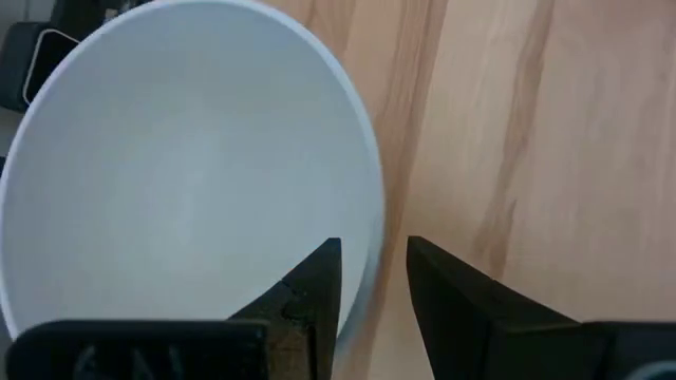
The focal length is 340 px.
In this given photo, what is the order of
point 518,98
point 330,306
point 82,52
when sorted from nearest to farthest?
point 330,306
point 82,52
point 518,98

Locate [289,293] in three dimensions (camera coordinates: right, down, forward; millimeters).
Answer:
(-10, 20, 67)

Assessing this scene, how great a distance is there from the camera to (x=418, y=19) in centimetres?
17.2

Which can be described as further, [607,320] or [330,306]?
[607,320]

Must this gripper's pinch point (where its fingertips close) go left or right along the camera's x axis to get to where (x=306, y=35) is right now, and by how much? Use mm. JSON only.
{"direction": "left", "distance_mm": 21}

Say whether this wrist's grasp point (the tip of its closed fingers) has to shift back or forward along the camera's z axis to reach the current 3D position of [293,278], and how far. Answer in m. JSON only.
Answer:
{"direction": "back", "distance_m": 0.035}

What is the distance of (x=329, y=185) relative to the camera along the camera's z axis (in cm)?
15.3

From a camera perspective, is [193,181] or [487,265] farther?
[193,181]

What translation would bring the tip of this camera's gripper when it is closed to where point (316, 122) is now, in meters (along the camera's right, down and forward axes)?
(-0.020, -0.048, 0.036)

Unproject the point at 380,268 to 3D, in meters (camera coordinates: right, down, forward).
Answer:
(0.020, 0.037, 0.163)

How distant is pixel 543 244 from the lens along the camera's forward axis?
0.472ft

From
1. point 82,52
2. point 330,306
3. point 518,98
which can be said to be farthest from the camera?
point 518,98

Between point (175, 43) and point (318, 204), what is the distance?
90 millimetres

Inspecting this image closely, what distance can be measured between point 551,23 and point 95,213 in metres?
0.226

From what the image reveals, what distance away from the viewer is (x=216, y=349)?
3.5 centimetres

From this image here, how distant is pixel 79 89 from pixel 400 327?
6.72 inches

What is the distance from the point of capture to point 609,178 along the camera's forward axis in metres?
0.140

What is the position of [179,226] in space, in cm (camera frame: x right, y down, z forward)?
(-8.1, 1.8, 17.1)

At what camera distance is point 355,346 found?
0.161m

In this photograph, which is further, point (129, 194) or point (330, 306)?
point (129, 194)

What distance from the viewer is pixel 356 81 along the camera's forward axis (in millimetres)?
178

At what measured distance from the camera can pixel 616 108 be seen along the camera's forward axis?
0.142 meters

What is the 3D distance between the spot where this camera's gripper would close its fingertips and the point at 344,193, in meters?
0.042

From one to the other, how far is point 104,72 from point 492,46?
17.1 centimetres

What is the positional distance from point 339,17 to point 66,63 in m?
0.128

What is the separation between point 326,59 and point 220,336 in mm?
98

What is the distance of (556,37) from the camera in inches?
6.00
